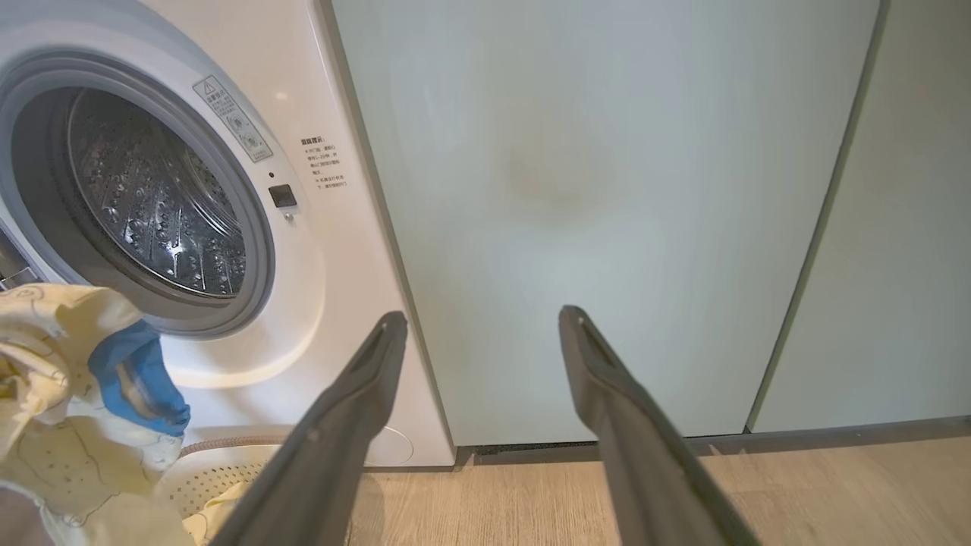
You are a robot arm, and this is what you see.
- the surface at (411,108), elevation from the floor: 55.5 centimeters
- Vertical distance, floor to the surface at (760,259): 37.4 centimeters
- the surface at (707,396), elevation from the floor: 17.1 centimeters
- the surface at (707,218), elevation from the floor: 42.6 centimeters
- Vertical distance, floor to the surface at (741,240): 39.8 centimeters
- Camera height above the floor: 58.4 centimeters
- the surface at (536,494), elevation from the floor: 0.0 centimeters
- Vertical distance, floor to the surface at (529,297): 35.0 centimeters
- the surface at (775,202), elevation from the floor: 43.6 centimeters
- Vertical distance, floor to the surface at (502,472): 0.0 centimeters
